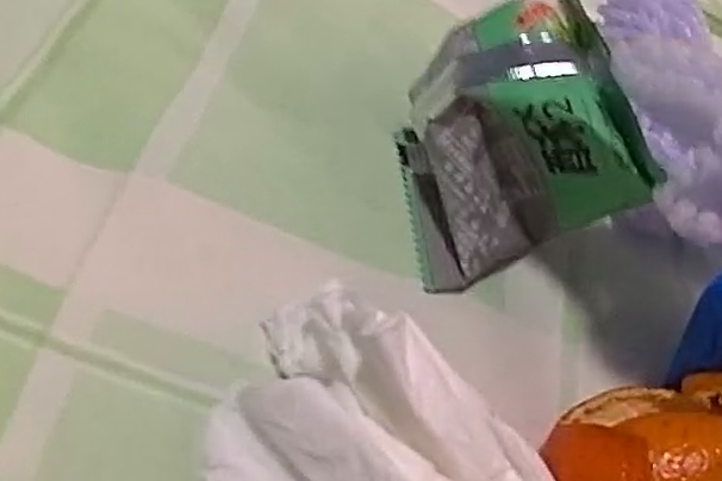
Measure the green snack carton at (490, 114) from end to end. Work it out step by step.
Physical span ≈ 6.1 cm
Edge pixels: (452, 32), (549, 238)
Span in pixels = √((549 - 452)² + (238 - 32)²) = 228 px
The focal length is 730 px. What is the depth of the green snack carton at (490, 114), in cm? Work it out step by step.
Depth = focal length · physical span / span in pixels = 730 · 6.1 / 228 = 19.5 cm
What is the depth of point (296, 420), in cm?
13.7
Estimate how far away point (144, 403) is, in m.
0.143
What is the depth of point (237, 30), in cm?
21.6
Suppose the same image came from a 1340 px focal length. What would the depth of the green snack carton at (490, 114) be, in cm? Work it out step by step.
Depth = focal length · physical span / span in pixels = 1340 · 6.1 / 228 = 35.9 cm
